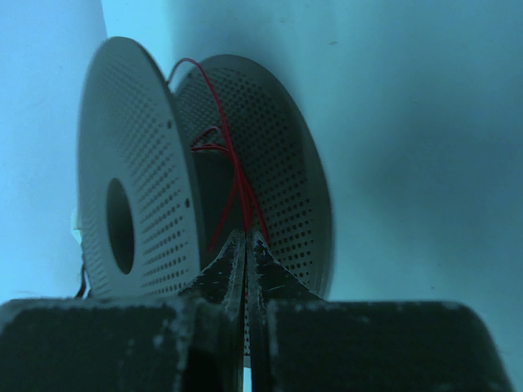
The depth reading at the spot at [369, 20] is 0.122 m.
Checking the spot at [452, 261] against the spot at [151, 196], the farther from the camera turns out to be the spot at [151, 196].
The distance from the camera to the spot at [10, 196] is 0.580 m.
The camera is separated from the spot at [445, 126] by 0.105 m.
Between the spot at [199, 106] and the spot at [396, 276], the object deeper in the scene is the spot at [199, 106].
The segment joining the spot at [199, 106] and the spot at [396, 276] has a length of 0.168 m.
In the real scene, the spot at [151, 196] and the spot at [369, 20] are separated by 0.111 m, point to point.
